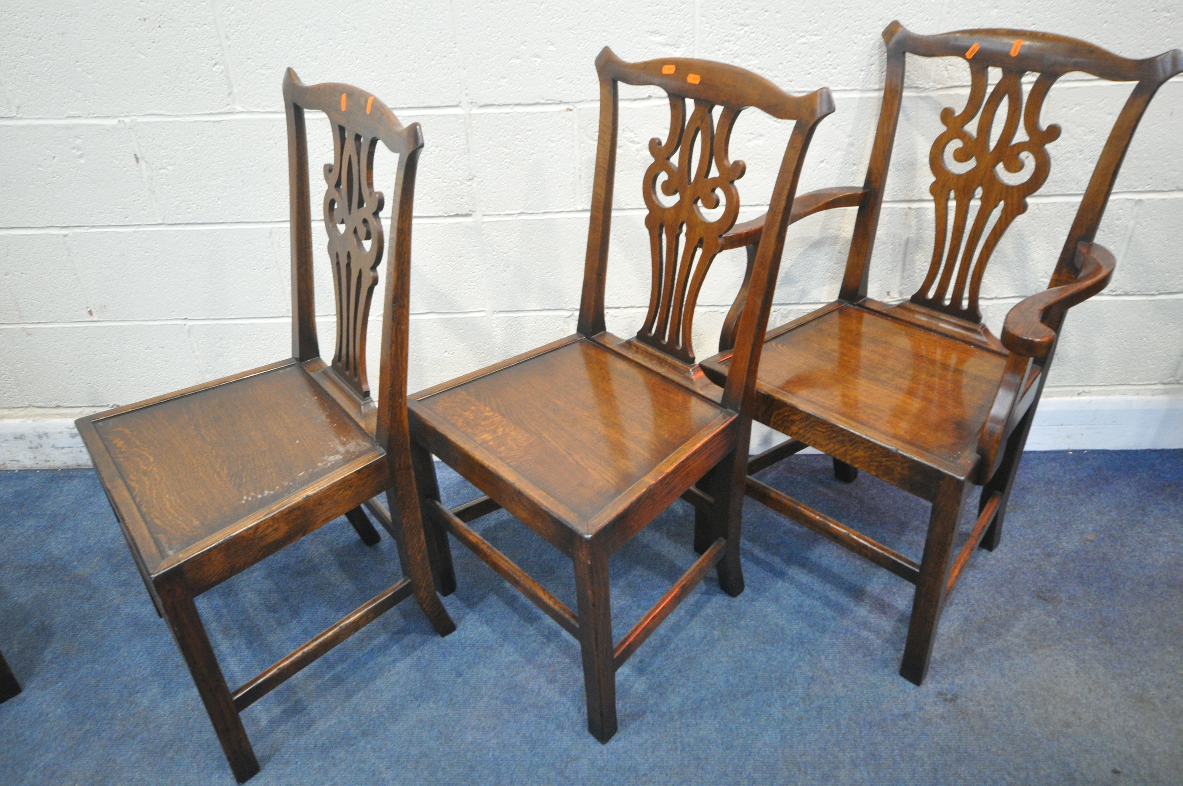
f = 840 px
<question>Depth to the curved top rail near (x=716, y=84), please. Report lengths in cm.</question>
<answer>130 centimetres.</answer>
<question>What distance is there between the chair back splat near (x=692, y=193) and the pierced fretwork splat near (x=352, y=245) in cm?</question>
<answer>Just about 56 centimetres.</answer>
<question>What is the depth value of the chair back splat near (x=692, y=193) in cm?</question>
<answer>Approximately 140 centimetres.</answer>
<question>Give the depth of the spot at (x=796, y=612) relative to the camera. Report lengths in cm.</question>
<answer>Somewhere near 161 centimetres.</answer>
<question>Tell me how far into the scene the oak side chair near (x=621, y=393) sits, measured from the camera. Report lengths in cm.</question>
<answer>146 centimetres.</answer>
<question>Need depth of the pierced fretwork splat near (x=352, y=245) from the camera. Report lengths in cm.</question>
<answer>I'd estimate 136 centimetres.</answer>
